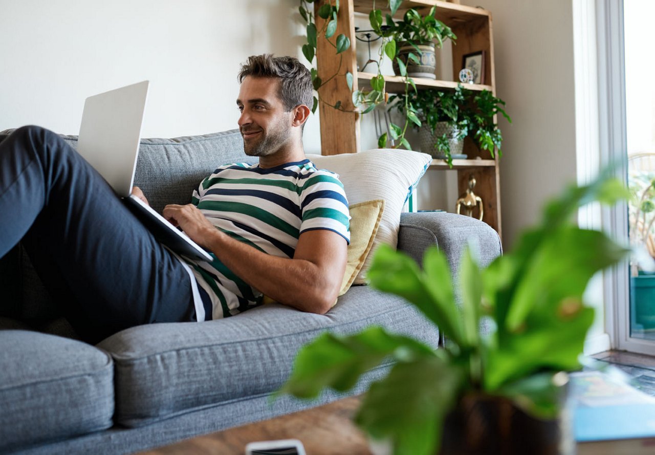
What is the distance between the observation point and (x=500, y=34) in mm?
3082

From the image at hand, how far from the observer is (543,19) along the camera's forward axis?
2852 millimetres

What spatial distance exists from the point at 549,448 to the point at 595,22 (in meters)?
2.78

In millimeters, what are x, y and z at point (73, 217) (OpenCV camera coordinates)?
(-532, -21, 1281)

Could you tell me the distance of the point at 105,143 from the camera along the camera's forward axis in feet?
4.81

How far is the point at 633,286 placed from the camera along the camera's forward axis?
281 cm

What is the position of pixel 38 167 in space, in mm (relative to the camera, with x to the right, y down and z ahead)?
(-572, -119, 1209)

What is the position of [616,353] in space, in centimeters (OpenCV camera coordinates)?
(133, 58, 280)

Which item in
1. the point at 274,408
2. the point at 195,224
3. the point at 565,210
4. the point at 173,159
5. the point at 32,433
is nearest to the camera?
the point at 565,210

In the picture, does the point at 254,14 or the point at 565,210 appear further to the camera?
the point at 254,14

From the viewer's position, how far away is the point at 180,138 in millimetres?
1977

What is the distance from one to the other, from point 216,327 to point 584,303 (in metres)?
0.90

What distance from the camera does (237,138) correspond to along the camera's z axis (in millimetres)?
2027

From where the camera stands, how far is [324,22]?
2.63m

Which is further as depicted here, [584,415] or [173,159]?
[173,159]

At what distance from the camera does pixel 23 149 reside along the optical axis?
1.21 m

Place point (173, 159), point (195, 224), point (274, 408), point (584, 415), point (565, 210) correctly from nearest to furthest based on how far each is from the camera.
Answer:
1. point (565, 210)
2. point (584, 415)
3. point (274, 408)
4. point (195, 224)
5. point (173, 159)

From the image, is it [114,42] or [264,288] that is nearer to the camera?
[264,288]

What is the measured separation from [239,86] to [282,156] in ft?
2.79

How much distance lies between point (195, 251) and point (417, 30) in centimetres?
172

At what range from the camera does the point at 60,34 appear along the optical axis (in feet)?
7.13

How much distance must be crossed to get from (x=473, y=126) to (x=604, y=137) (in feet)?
1.95

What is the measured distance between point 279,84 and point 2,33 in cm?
98
